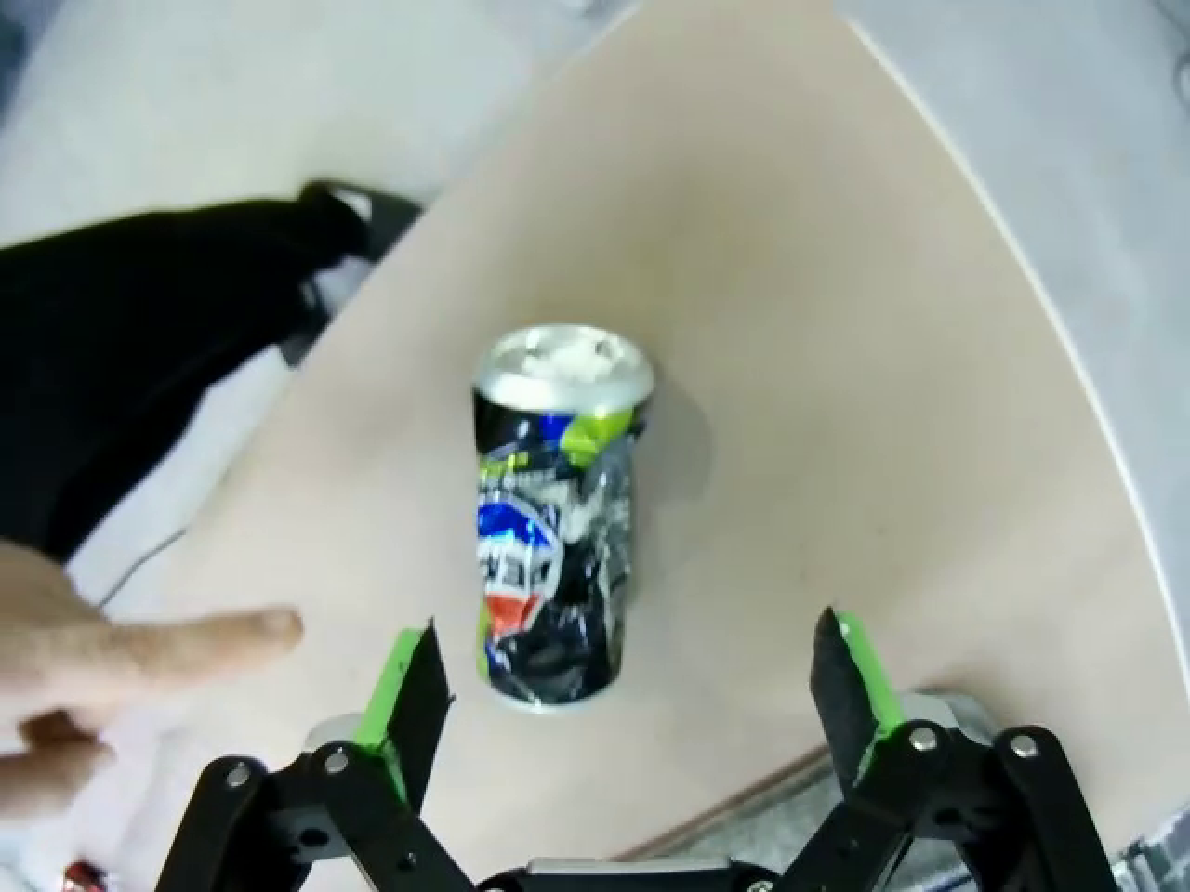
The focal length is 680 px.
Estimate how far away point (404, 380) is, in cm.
21.8
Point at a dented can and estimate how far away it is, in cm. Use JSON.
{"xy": [556, 523], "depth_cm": 18.8}
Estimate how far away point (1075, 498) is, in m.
0.216
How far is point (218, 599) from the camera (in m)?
0.269
